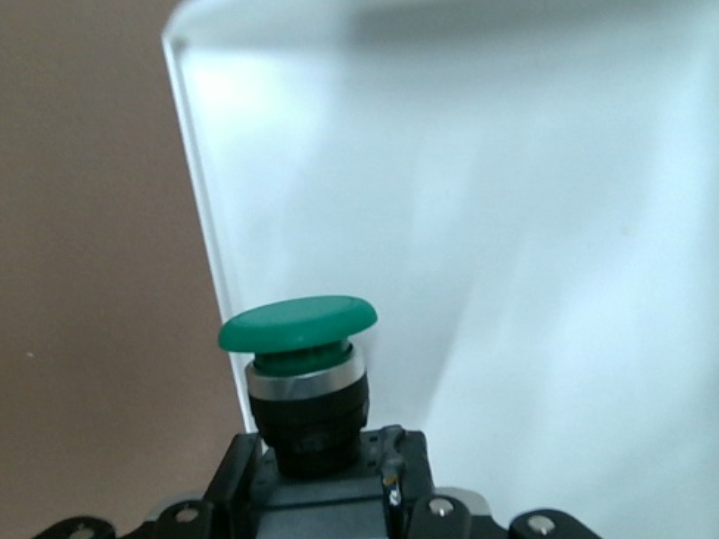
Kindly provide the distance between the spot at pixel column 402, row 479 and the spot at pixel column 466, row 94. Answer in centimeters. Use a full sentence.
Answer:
As the crow flies, the spot at pixel column 402, row 479 to the spot at pixel column 466, row 94 is 15.2 centimeters.
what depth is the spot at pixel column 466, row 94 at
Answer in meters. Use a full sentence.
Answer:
Seen from the camera, the spot at pixel column 466, row 94 lies at a depth of 0.223 meters.
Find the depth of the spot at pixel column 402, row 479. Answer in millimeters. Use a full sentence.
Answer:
The estimated depth of the spot at pixel column 402, row 479 from the camera is 132 millimeters.
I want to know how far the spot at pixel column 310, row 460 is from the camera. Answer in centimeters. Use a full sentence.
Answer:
The distance between the lens and the spot at pixel column 310, row 460 is 13.0 centimeters.
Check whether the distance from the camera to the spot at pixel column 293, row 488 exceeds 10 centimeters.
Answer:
yes
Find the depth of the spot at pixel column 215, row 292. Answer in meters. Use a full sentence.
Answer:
The camera is separated from the spot at pixel column 215, row 292 by 0.258 meters.
